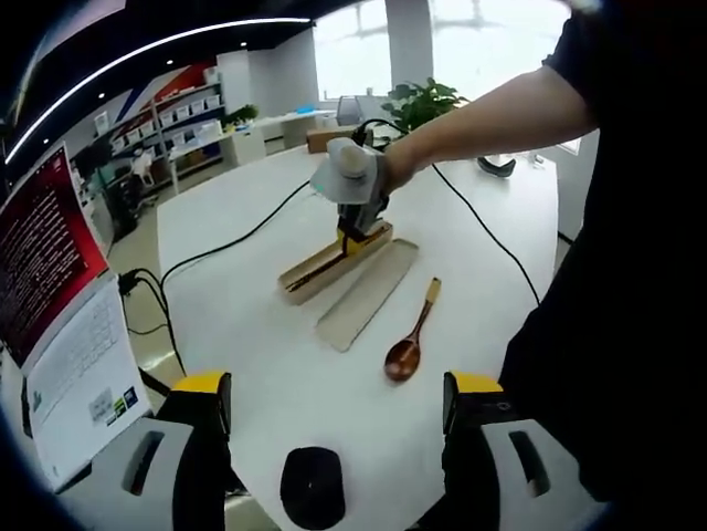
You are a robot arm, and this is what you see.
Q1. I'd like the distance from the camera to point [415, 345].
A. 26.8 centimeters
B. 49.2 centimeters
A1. A. 26.8 centimeters

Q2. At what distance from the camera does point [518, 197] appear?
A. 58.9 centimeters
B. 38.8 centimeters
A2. A. 58.9 centimeters

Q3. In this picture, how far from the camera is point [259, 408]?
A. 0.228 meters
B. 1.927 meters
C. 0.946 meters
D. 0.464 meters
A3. A. 0.228 meters

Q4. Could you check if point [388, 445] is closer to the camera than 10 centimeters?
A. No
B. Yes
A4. A. No

